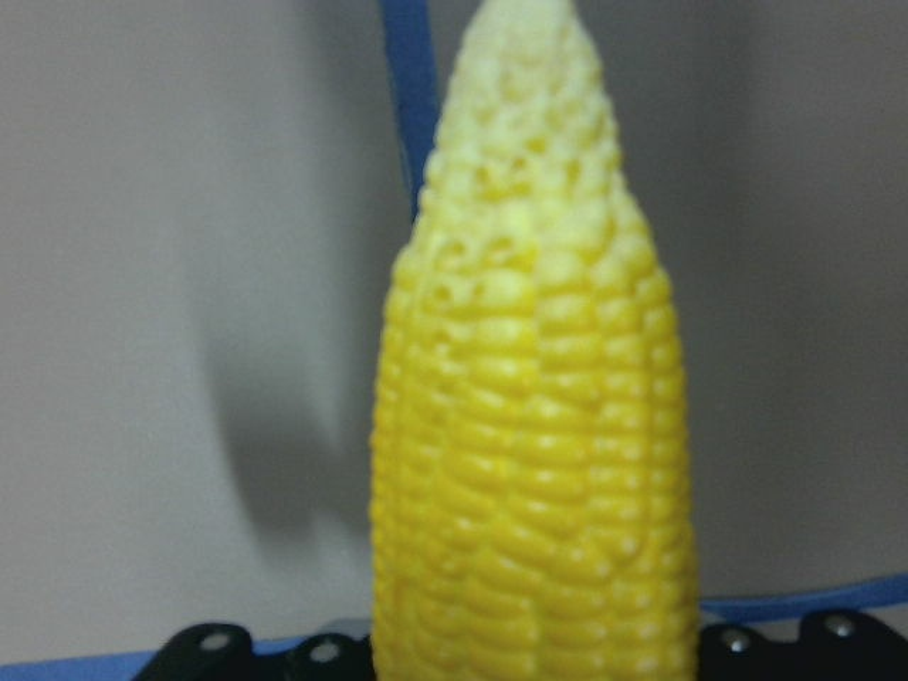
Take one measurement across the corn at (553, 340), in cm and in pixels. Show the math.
True size: about 4.3 cm
Endpoints: (383, 344), (678, 338)
Size in the image = sqrt((678 - 383)^2 + (344 - 338)^2) = 295 px
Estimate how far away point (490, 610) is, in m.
0.088
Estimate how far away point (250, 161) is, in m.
0.148
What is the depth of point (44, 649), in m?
0.173
